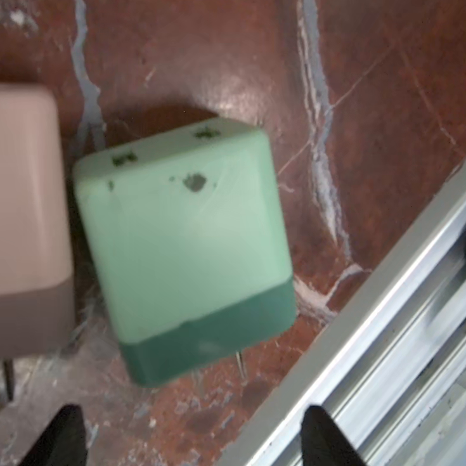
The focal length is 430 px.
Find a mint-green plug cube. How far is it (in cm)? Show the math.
Location: (180, 194)
Endpoints: (98, 277), (282, 224)
Size in pixels = √((282 - 98)² + (277 - 224)²) = 191 px
True size ≈ 3.9 cm
Distance = focal length × true size / size in pixels = 430 × 3.9 / 191 = 8.8 cm
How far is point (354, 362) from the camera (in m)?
0.146
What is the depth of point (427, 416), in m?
0.168
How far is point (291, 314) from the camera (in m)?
0.099
